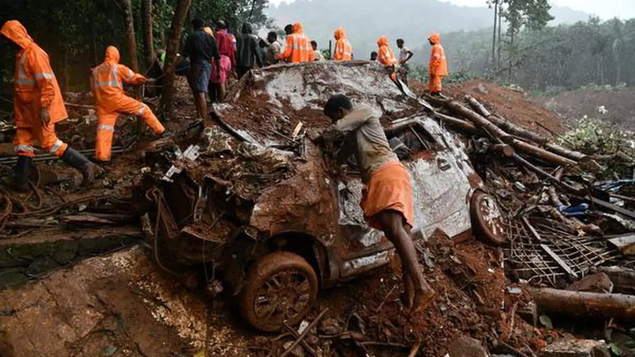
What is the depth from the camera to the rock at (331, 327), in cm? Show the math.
Edge pixels: (318, 328), (342, 328)
True span across the view ~ 20.8 cm
Span in the image = 342 - 318 = 24 px
Focal length ~ 460 px
Distance = focal length * true span / span in the image = 460 * 20.8 / 24 = 398.7 cm
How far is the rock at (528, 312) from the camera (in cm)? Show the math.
Edge pixels: (532, 301), (532, 325)
True span across the view ~ 24.0 cm
Span in the image = 325 - 301 = 24 px
Distance = focal length * true span / span in the image = 460 * 24.0 / 24 = 460.0 cm
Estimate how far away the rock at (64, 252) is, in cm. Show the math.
Edge pixels: (75, 240), (58, 263)
True span across the view ~ 27.3 cm
Span in the image = sqrt((75 - 58)**2 + (263 - 240)**2) = 29 px
Distance = focal length * true span / span in the image = 460 * 27.3 / 29 = 433.0 cm
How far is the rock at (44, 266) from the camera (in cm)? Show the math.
Edge pixels: (25, 272), (55, 261)
True span across the view ~ 30.2 cm
Span in the image = sqrt((55 - 25)**2 + (272 - 261)**2) = 32 px
Distance = focal length * true span / span in the image = 460 * 30.2 / 32 = 434.1 cm
